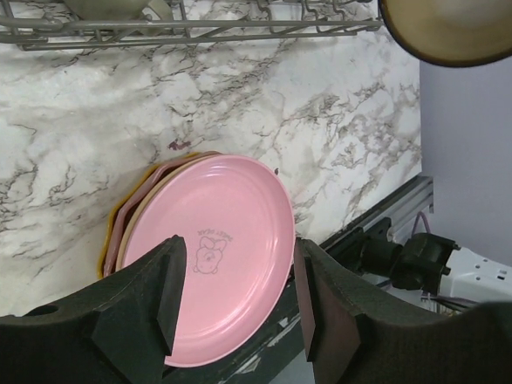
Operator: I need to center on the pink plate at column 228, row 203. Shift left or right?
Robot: Left.
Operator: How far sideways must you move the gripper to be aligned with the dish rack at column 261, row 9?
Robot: Right by 1.4 cm.
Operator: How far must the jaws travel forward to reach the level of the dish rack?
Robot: Approx. 33.9 cm.
